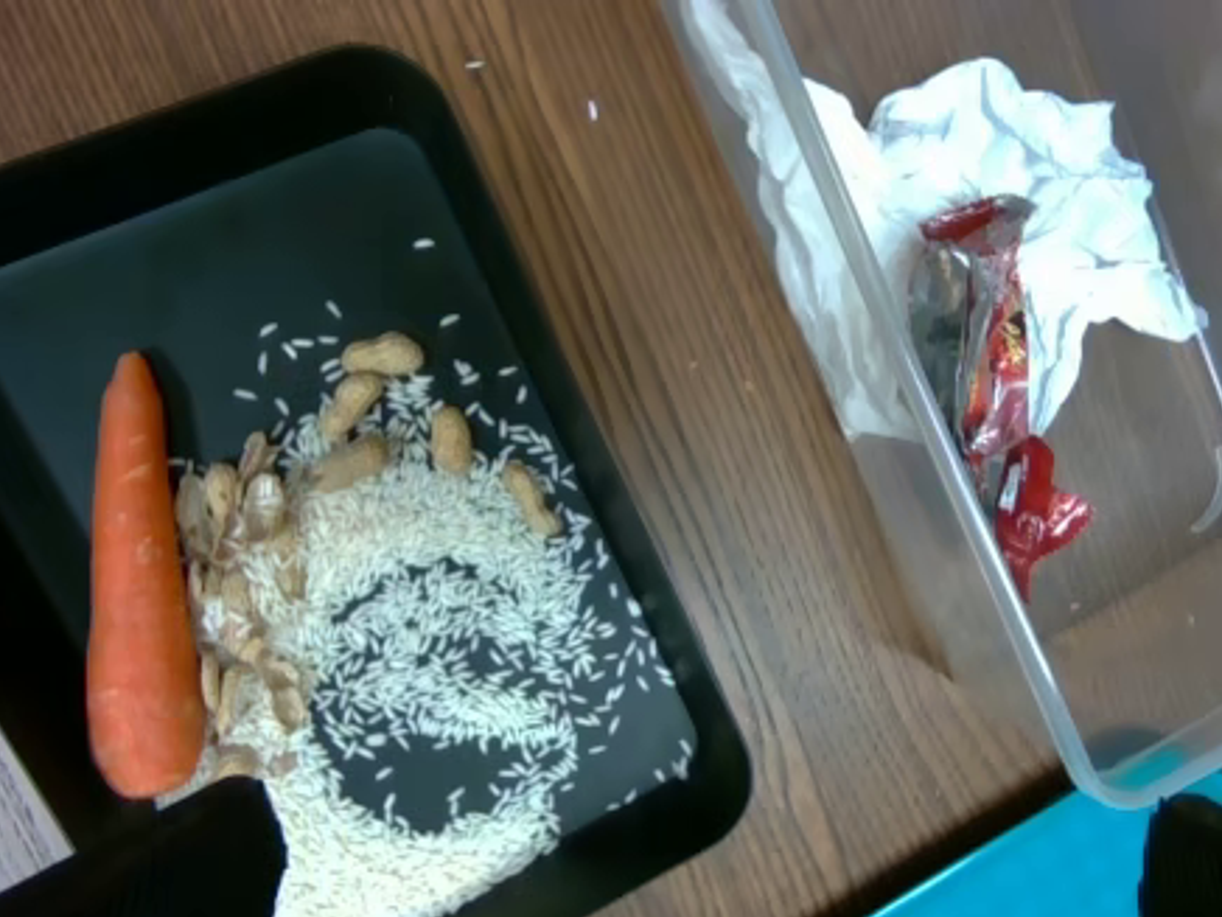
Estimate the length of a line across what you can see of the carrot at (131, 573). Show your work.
Real size ≈ 12.7 cm
Edges: (112, 378), (154, 794)
Apparent size = √((154 − 112)² + (794 − 378)²) = 418 px
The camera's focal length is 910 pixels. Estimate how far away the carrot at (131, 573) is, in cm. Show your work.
Depth = focal length × real size ÷ apparent size = 910 × 12.7 ÷ 418 = 27.6 cm
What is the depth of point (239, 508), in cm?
28.8
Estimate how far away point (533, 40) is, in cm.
31.0
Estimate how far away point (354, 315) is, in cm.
30.0
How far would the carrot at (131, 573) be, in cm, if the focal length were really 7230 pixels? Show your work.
Depth = focal length × real size ÷ apparent size = 7230 × 12.7 ÷ 418 = 219.7 cm
